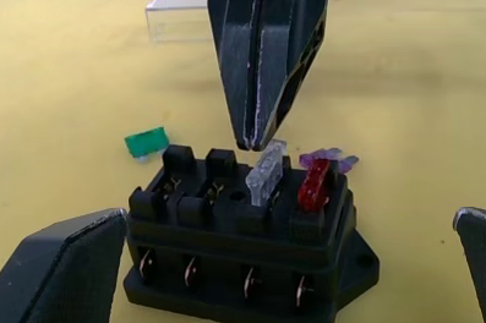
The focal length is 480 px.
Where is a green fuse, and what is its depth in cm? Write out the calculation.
Location: (152, 141)
Opposite edges: (127, 148), (165, 136)
Apparent size = √((165 - 127)² + (148 - 136)²) = 40 px
Actual size ≈ 1.8 cm
Distance = focal length · actual size / apparent size = 480 · 1.8 / 40 = 21.6 cm
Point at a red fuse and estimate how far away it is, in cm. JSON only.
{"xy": [312, 193], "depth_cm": 12.7}
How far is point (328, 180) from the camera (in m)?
0.137
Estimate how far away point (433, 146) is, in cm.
18.8
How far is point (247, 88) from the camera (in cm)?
13.7
